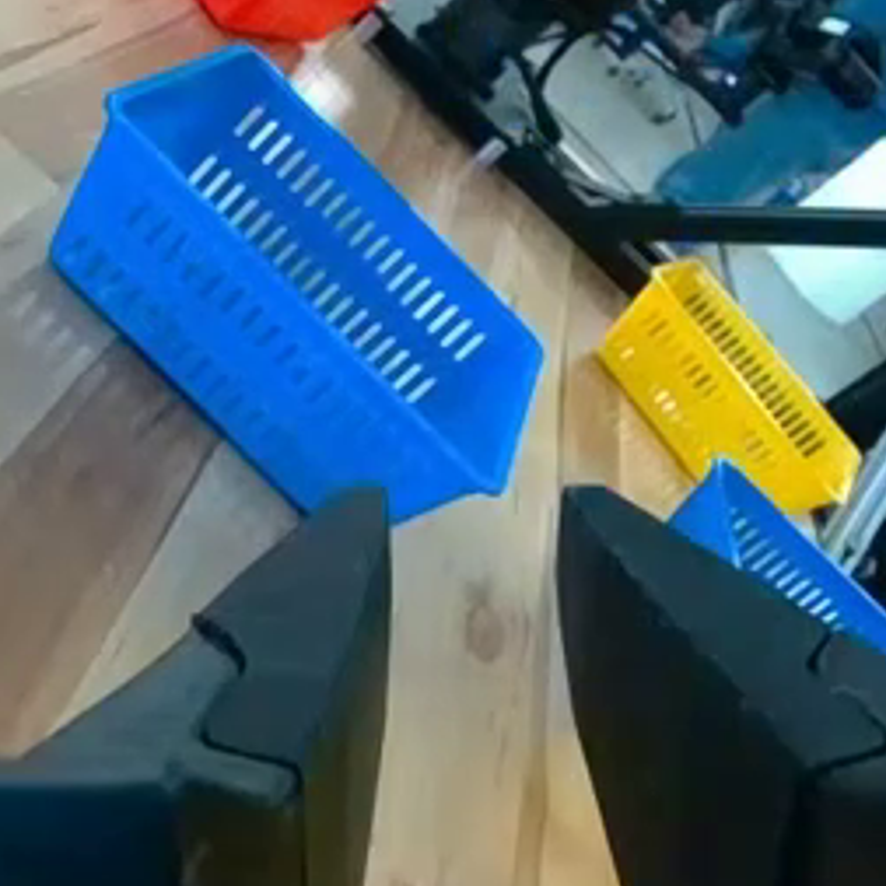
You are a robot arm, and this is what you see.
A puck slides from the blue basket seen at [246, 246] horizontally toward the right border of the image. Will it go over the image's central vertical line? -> Yes
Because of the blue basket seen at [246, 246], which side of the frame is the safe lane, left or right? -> Right
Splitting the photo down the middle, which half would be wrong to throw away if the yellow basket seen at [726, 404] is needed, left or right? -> Right
